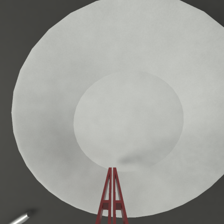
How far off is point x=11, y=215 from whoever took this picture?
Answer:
144 millimetres
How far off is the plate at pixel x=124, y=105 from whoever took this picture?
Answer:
100 millimetres
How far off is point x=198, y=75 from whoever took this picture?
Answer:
86 millimetres
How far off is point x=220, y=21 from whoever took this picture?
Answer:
86 millimetres
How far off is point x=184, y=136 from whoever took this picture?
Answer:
109 millimetres
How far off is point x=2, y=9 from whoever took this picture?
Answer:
82 millimetres
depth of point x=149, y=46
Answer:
80 millimetres
